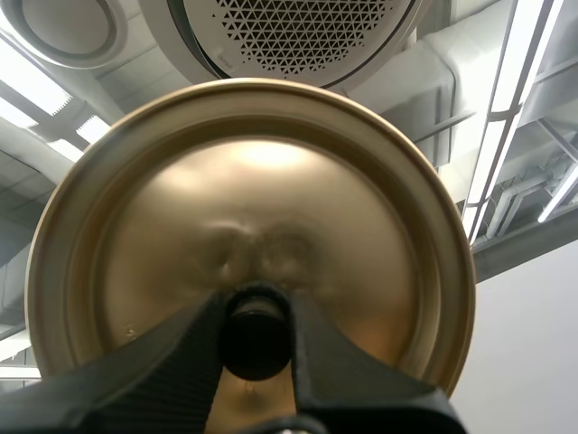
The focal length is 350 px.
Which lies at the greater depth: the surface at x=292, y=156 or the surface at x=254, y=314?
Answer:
surface at x=292, y=156
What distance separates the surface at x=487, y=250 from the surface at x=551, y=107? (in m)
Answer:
3.44
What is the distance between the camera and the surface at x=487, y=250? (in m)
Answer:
5.74
